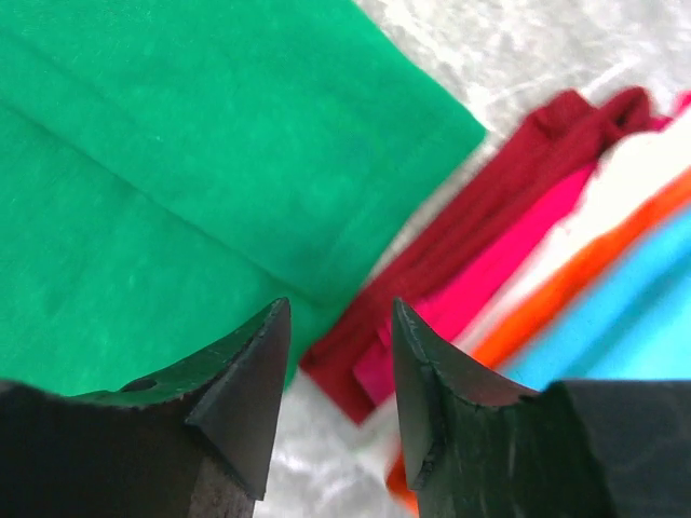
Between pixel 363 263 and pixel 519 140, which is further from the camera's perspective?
pixel 519 140

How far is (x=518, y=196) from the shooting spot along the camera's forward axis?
7.84 inches

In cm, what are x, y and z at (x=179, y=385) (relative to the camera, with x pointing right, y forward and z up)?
(-3.1, 7.5, -2.3)

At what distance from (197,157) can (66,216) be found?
0.049 m

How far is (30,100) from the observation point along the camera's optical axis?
0.134m

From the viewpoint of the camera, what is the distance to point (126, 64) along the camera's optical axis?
14.0 cm

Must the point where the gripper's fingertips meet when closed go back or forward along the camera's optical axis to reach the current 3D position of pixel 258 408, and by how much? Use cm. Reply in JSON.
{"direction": "back", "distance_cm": 4.5}

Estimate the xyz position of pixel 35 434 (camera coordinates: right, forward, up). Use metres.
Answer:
(-0.028, 0.037, -0.016)

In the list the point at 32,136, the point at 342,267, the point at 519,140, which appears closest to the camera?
the point at 32,136

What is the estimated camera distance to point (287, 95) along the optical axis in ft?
0.525

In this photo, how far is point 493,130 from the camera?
0.685 feet

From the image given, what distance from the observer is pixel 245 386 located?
0.299ft

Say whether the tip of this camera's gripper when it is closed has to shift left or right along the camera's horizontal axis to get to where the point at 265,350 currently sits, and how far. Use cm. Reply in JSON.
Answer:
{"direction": "left", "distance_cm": 1.8}

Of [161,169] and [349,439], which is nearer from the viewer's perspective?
[161,169]

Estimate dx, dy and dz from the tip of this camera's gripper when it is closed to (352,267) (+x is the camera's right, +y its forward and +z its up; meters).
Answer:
(0.005, 0.037, 0.014)

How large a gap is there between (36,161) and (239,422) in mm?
116

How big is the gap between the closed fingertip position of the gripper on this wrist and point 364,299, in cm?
4.3

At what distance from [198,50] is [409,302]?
0.129 m

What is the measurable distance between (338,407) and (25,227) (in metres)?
0.143

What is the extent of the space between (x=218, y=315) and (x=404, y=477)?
0.311 ft

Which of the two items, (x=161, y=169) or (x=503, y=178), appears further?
(x=503, y=178)

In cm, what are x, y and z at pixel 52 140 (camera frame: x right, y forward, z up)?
(-10.0, 13.9, 3.8)

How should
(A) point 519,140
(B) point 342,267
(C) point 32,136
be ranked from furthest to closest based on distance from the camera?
1. (A) point 519,140
2. (B) point 342,267
3. (C) point 32,136

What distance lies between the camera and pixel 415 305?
7.30 inches

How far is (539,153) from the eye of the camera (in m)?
0.207

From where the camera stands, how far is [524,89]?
0.210 meters

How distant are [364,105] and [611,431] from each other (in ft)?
0.522
